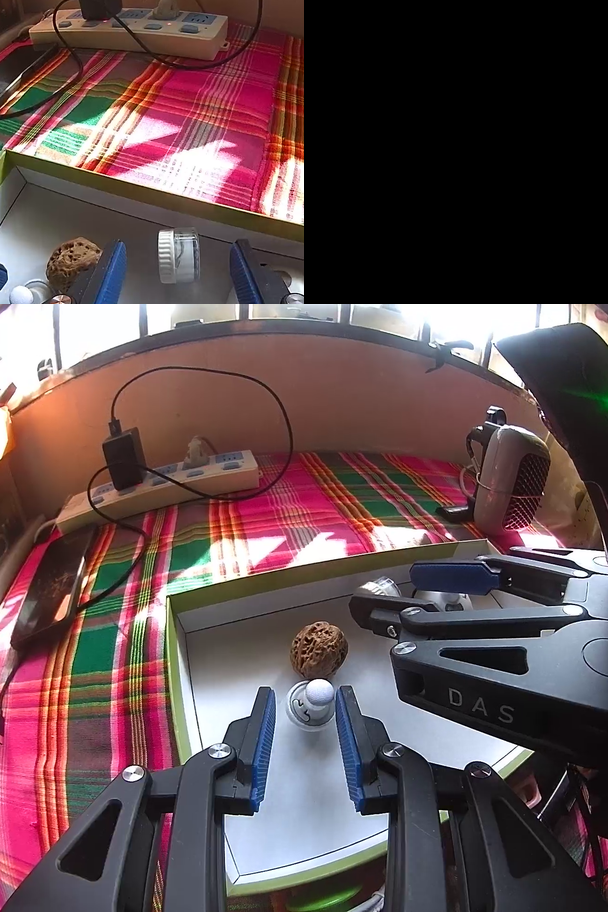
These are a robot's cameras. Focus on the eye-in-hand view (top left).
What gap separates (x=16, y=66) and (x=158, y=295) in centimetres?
29.2

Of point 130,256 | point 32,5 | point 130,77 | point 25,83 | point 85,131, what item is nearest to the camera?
point 130,256

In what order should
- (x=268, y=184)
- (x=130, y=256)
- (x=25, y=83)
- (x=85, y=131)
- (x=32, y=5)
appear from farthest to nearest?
1. (x=32, y=5)
2. (x=25, y=83)
3. (x=85, y=131)
4. (x=268, y=184)
5. (x=130, y=256)

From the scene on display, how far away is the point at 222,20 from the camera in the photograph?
290 mm

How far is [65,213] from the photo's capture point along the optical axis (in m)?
0.170

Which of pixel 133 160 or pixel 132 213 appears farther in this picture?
pixel 133 160

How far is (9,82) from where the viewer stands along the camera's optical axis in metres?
0.272

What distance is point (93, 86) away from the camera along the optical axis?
0.868ft

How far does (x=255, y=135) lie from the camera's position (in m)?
0.203

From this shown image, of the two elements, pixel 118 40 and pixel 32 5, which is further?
pixel 32 5

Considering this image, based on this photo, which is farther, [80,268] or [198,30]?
[198,30]

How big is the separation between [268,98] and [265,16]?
16.9 cm

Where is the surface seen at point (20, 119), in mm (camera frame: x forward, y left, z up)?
(246, 123, 32)

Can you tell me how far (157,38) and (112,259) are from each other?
0.241 meters

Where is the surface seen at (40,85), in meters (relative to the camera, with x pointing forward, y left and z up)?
(0.281, 0.119, 0.071)

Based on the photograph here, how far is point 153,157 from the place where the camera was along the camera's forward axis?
196 millimetres

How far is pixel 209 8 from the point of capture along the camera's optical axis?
0.353 metres

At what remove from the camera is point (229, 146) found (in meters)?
0.196

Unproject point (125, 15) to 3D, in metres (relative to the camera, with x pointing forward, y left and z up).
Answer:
(0.322, 0.035, 0.168)

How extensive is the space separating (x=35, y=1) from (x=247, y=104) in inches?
18.33

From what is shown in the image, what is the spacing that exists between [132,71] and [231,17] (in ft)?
0.593

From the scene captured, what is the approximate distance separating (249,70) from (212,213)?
0.186m

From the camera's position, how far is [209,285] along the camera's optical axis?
0.434 ft
